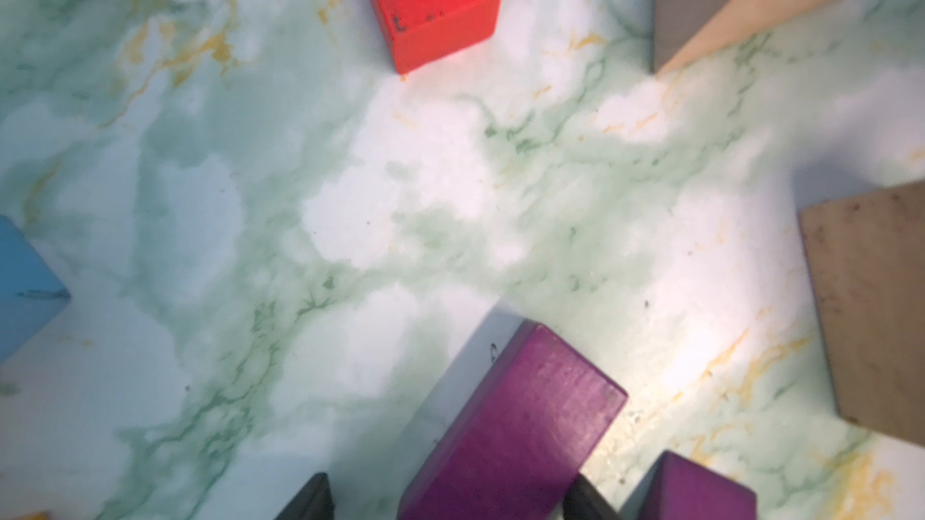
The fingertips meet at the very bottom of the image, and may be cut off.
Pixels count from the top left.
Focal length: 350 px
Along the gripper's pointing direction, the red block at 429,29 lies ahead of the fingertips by 0.045 m.
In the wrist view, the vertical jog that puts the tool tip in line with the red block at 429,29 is 0.104 m up.
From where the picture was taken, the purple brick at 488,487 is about 0.088 m away.
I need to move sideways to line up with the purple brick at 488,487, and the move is 0.012 m to the right.
